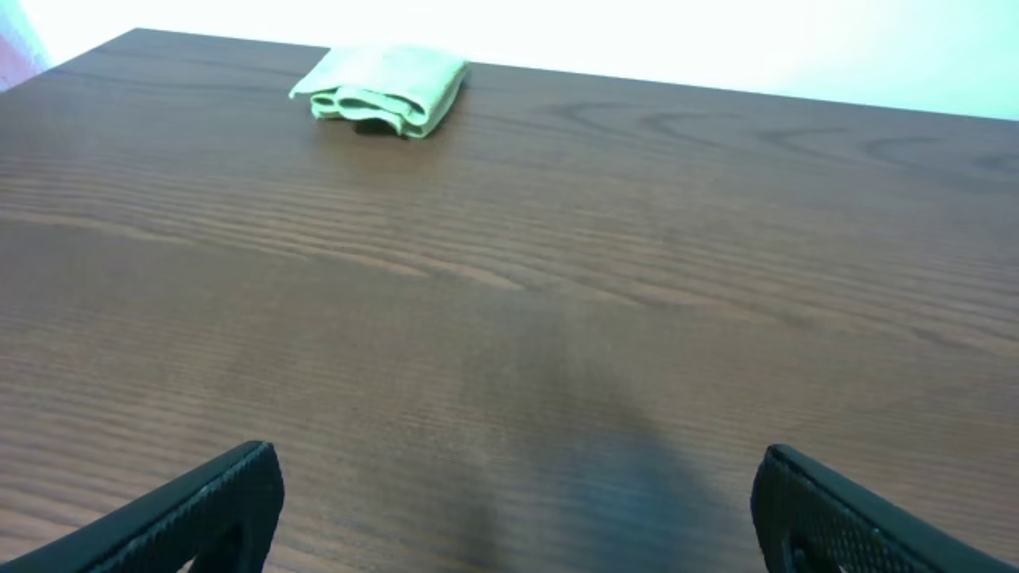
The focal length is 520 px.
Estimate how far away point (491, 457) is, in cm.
24.3
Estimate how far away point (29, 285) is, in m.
0.31
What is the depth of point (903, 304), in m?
0.33
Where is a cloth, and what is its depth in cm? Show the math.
Pixel: (390, 85)
Edges: (313, 70), (455, 100)
Apparent size = √((455 - 313)² + (100 - 70)²) = 145 px
Physical size ≈ 12.9 cm
Distance = focal length × physical size / apparent size = 520 × 12.9 / 145 = 46.3 cm
